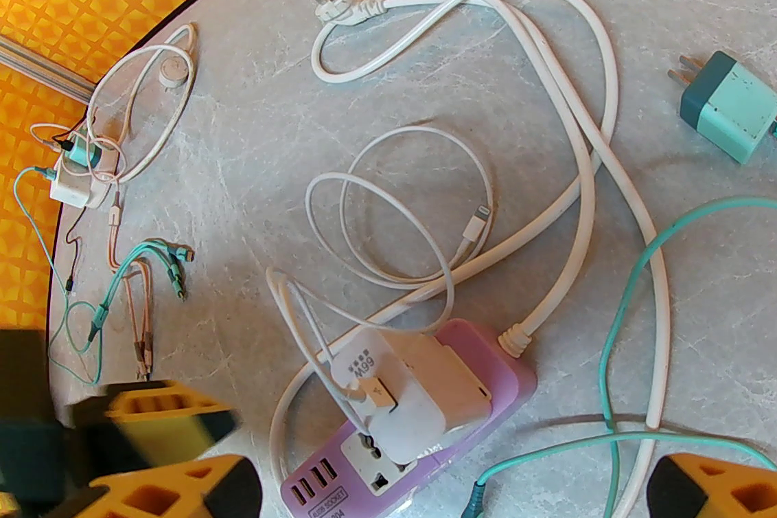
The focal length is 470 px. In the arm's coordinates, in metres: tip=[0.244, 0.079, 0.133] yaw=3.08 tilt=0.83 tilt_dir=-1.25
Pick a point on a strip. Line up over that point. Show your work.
Strip: pixel (504, 398)
Going straight down, the gripper lands at: (553, 417)
Gap right in the picture ≈ -0.017 m
Gap up in the picture ≈ 0.012 m
Picture right, in the arm's axes = (cos(yaw), sin(yaw)) = (cos(3.08), sin(3.08)) = (-0.998, 0.062)
Picture up, in the arm's axes = (-sin(yaw), cos(yaw)) = (-0.062, -0.998)
Move = gap right · picture right + gap up · picture up = -0.017 · (-0.998, 0.062) + 0.012 · (-0.062, -0.998) = (0.016, -0.013) m
Target = tip + move = (0.244, 0.079) + (0.016, -0.013) = (0.260, 0.066) m
Length of the move = √(0.016² + (-0.013)²) = 0.021 m
Already lined up (within 0.02 m)? 0.021 ≥ 0.02, so no
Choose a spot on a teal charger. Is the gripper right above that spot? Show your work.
Teal charger: pixel (730, 106)
Going straight down, the gripper lands at: (553, 417)
Gap right in the picture ≈ 0.103 m
Gap up in the picture ≈ 0.134 m
Picture right, in the arm's axes = (cos(yaw), sin(yaw)) = (cos(3.08), sin(3.08)) = (-0.998, 0.062)
Picture up, in the arm's axes = (-sin(yaw), cos(yaw)) = (-0.062, -0.998)
Move = gap right · picture right + gap up · picture up = 0.103 · (-0.998, 0.062) + 0.134 · (-0.062, -0.998) = (-0.111, -0.127) m
Target = tip + move = (0.244, 0.079) + (-0.111, -0.127) = (0.133, -0.048) m
Length of the move = √((-0.111)² + (-0.127)²) = 0.169 m
Lined up (within 0.02 m)? 0.169 ≥ 0.02, so no
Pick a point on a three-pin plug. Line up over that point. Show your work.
Three-pin plug: pixel (332, 3)
Going straight down, the gripper lands at: (553, 417)
Gap right in the picture ≈ -0.133 m
Gap up in the picture ≈ 0.283 m
Picture right, in the arm's axes = (cos(yaw), sin(yaw)) = (cos(3.08), sin(3.08)) = (-0.998, 0.062)
Picture up, in the arm's axes = (-sin(yaw), cos(yaw)) = (-0.062, -0.998)
Move = gap right · picture right + gap up · picture up = -0.133 · (-0.998, 0.062) + 0.283 · (-0.062, -0.998) = (0.115, -0.291) m
Target = tip + move = (0.244, 0.079) + (0.115, -0.291) = (0.359, -0.212) m
Length of the move = √(0.115² + (-0.291)²) = 0.313 m
Already lined up (within 0.02 m)? 0.313 ≥ 0.02, so no
